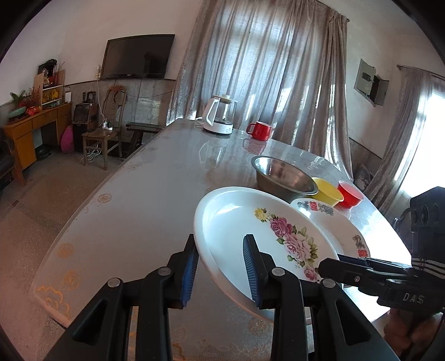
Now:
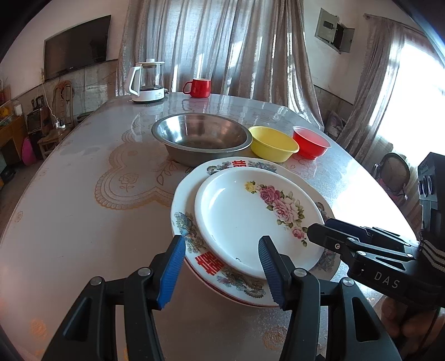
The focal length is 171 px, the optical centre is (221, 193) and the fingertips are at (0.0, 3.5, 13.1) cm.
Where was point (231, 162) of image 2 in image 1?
[309, 202]
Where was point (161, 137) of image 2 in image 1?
[261, 172]
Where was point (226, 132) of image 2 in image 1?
[298, 179]
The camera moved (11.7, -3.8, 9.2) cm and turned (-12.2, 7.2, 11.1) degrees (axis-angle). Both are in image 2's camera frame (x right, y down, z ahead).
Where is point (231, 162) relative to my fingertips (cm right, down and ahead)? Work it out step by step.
Match in image 1: (309, 202)
Lens distortion: too large to triangulate
Estimated depth ≈ 23.4 cm
Right of the camera ≈ 1.4 cm
Down from the camera ≈ -4.4 cm
From the fingertips = (right, down, depth) − fingertips = (1.4, -4.4, 23.4) − (0.0, 3.5, 13.1) = (1.4, -7.9, 10.3) cm
Between the fingers? no
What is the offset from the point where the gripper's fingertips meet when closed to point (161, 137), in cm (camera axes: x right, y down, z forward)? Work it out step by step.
Match in image 1: (261, 172)
Lens distortion: too large to triangulate
Estimated depth ≈ 23.3 cm
Right of the camera ≈ -8.8 cm
Down from the camera ≈ -8.3 cm
From the fingertips = (right, down, depth) − fingertips = (-8.8, -8.3, 23.3) − (0.0, 3.5, 13.1) = (-8.8, -11.8, 10.2) cm
Between the fingers? no
